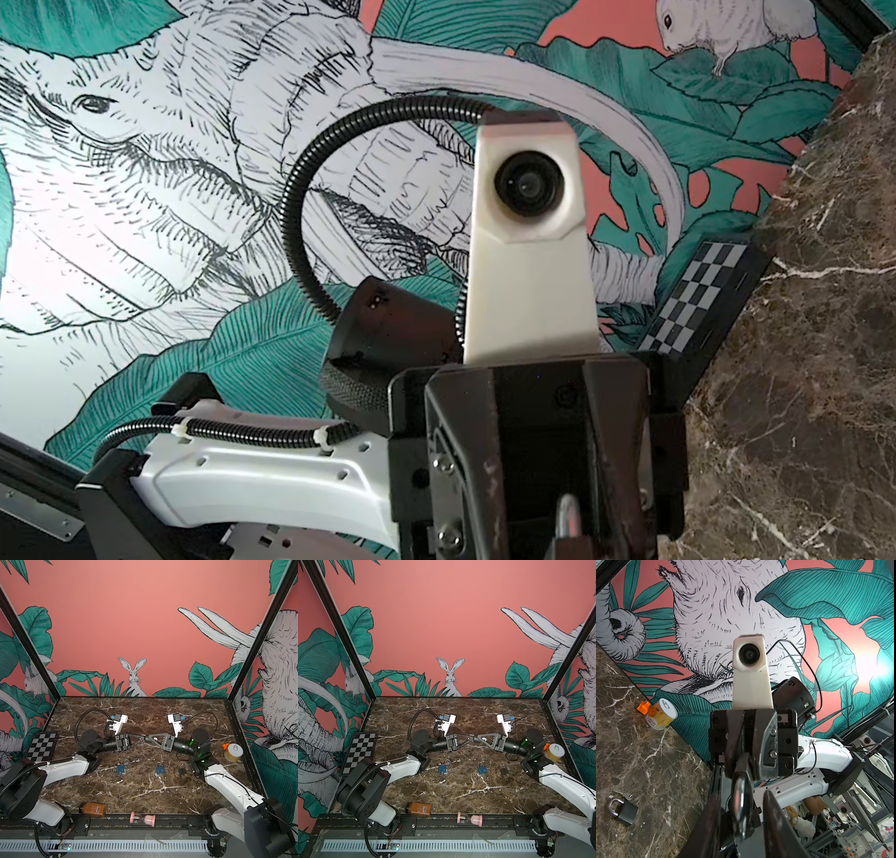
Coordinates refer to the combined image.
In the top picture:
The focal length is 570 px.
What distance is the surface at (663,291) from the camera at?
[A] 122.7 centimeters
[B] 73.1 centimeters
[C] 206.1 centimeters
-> [B] 73.1 centimeters
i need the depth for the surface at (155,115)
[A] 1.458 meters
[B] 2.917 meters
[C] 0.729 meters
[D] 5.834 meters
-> [C] 0.729 meters
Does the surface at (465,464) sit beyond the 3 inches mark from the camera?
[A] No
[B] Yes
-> [B] Yes
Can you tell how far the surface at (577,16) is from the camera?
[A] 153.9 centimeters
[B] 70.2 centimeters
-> [B] 70.2 centimeters
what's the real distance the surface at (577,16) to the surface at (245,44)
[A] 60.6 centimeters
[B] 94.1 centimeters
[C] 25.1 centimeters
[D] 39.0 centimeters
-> [D] 39.0 centimeters
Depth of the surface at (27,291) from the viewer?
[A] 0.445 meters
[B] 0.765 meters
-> [B] 0.765 meters
